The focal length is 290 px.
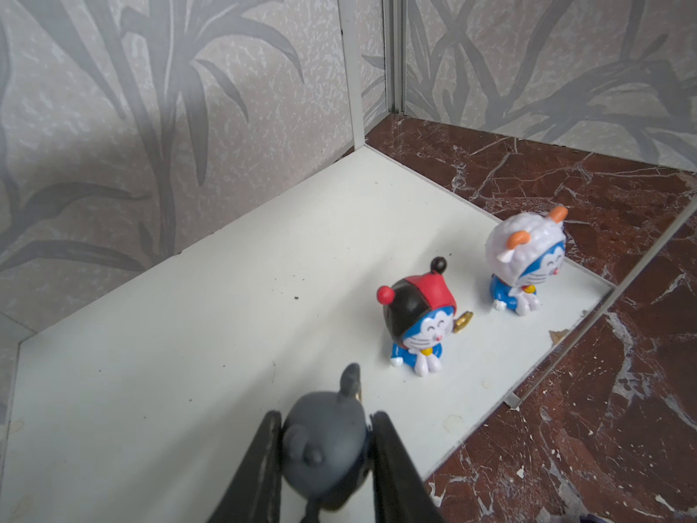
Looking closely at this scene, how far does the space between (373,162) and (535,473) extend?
26.8cm

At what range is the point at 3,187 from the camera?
25.9 cm

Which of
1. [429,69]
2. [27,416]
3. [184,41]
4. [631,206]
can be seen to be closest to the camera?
[27,416]

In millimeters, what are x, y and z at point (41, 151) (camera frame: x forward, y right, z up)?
(272, -307, 102)

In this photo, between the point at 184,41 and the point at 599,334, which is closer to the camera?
the point at 599,334

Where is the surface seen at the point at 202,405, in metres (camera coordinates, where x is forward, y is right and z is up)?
(0.144, -0.074, -0.068)

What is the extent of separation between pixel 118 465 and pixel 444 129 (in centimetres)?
61.9

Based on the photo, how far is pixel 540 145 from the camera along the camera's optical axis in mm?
501

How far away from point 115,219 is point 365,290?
34.9cm

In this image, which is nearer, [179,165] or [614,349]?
[614,349]

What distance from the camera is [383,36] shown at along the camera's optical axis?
23.40 inches

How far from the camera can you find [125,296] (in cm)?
19.7

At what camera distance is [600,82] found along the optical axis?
1.573 feet

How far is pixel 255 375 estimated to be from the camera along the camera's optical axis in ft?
0.492

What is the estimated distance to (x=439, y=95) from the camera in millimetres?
638

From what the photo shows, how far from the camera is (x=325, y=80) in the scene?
0.528 meters

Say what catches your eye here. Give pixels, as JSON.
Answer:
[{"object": "red-and-black hood", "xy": [407, 303]}]

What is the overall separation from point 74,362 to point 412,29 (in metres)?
0.702
